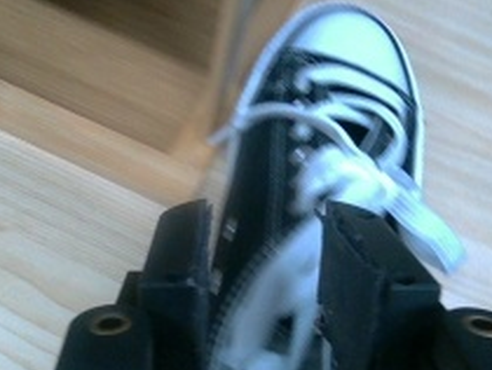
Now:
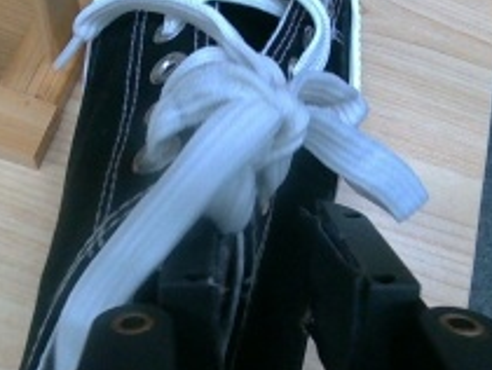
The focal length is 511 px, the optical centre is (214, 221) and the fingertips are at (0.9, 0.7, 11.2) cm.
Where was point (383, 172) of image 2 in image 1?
[435, 232]
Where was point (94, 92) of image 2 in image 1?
[243, 166]
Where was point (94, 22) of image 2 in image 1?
[244, 120]
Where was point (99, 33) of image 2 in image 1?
[248, 129]
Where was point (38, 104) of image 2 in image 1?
[192, 170]
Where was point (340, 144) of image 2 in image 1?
[409, 208]
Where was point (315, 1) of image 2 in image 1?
[394, 119]
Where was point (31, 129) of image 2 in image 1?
[186, 187]
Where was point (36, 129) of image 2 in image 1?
[189, 187]
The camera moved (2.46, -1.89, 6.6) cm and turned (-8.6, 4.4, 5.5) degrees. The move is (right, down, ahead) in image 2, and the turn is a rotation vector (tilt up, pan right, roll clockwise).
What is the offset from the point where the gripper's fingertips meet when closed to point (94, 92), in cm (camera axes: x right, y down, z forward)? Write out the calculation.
Match in image 1: (243, 166)
Lens distortion: small
Corrected for the turn = (243, 166) rotated by (8.6, -4.4, -5.5) degrees = (195, 86)
Parallax in x = 195 − 94 = 101 px
Pixels from centre = 195 − 214 = -19 px
Depth = (focal length × move right − pixels from centre × move ahead) / parallax = (511 × 2.46 − (-19) × 6.6) / 101 = (1257.06 − (-125.4)) / 101 = 1382.46 / 101 = 13.7 cm
Right of the camera = (x − centre x) × depth / focal length = (94 − 214) × 13.7 / 511 = -3.2 cm
Down from the camera = (y − centre y) × depth / focal length = (92 − 221) × 13.7 / 511 = -3.5 cm
Offset = (right, down, depth) − fingertips = (-3.2, -3.5, 13.7) − (0.9, 0.7, 11.2) = (-4.1, -4.2, 2.5) cm
Is that point where the fingertips would close? no
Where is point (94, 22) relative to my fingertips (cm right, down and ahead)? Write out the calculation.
Match in image 1: (244, 120)
Lens distortion: small
Corrected for the turn = (244, 120) rotated by (8.6, -4.4, -5.5) degrees = (191, 37)
Parallax in x = 191 − 94 = 97 px
Pixels from centre = 191 − 214 = -23 px
Depth = (focal length × move right − pixels from centre × move ahead) / parallax = (511 × 2.46 − (-23) × 6.6) / 97 = (1257.06 − (-151.8)) / 97 = 1408.86 / 97 = 14.5 cm
Right of the camera = (x − centre x) × depth / focal length = (94 − 214) × 14.5 / 511 = -3.4 cm
Down from the camera = (y − centre y) × depth / focal length = (22 − 221) × 14.5 / 511 = -5.6 cm
Offset = (right, down, depth) − fingertips = (-3.4, -5.6, 14.5) − (0.9, 0.7, 11.2) = (-4.3, -6.3, 3.3) cm
Is that point where the fingertips would close? no
